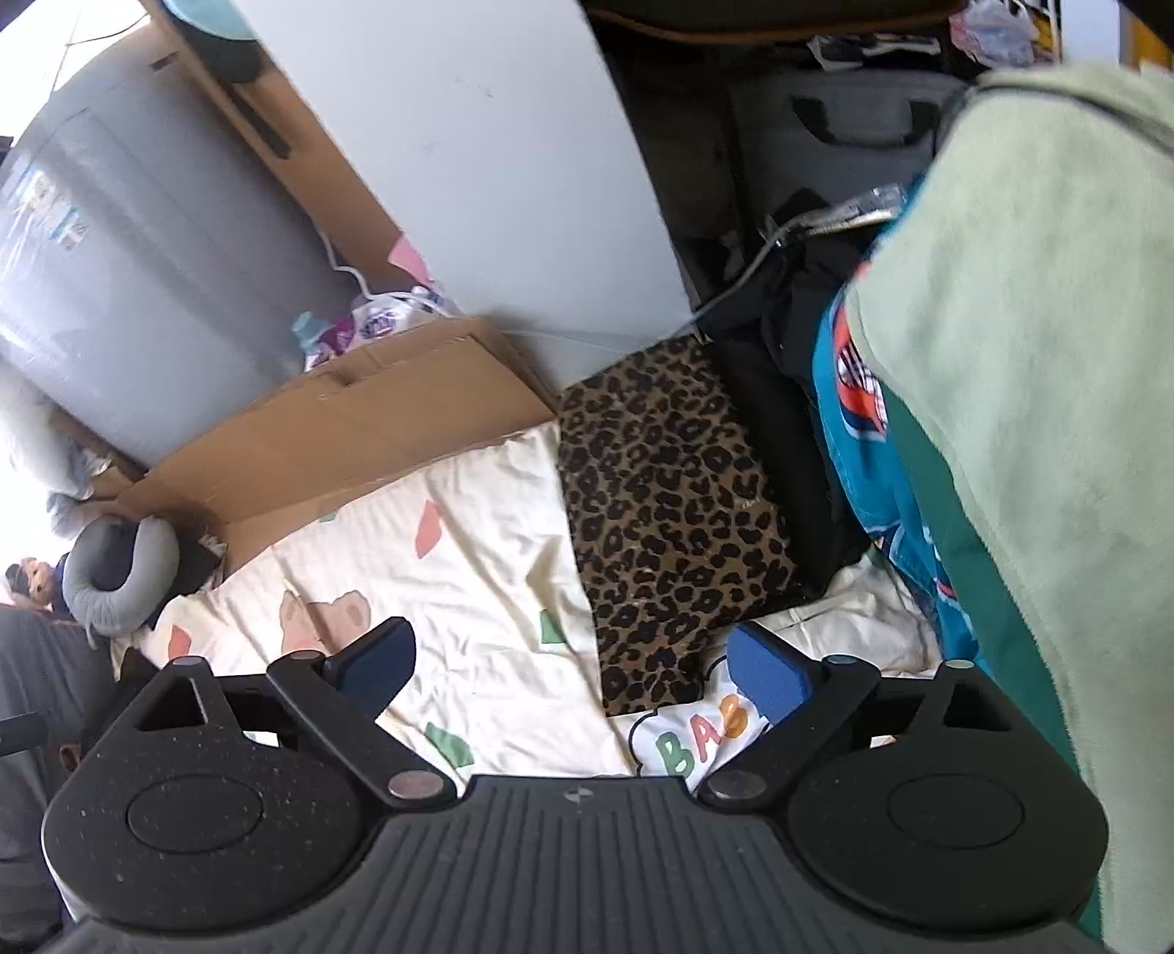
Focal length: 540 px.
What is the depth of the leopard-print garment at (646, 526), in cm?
52.7
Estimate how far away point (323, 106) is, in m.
0.336
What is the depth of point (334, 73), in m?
0.312
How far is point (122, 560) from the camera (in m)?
0.766
